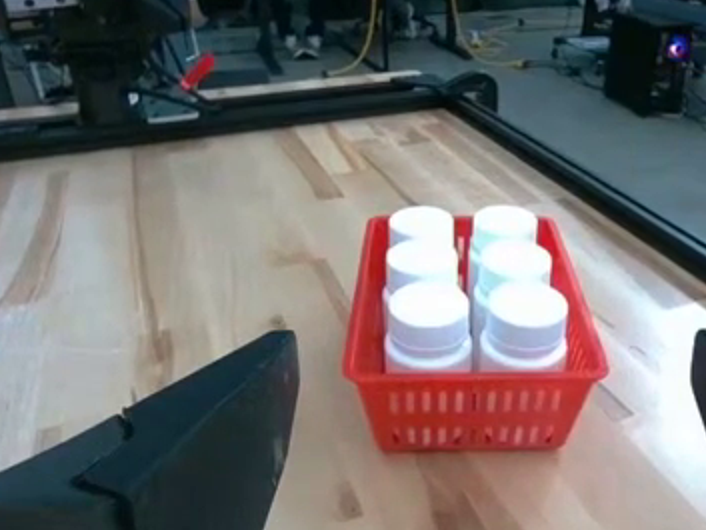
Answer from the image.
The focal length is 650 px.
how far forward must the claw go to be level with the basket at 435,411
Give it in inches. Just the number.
6.0

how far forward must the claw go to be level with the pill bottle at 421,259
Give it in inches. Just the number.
8.1

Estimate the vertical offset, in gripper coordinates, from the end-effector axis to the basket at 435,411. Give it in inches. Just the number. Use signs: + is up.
-4.4

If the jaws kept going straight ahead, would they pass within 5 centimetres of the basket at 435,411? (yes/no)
no

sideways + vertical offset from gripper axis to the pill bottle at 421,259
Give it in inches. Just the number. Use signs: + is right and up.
[-1.0, -2.4]

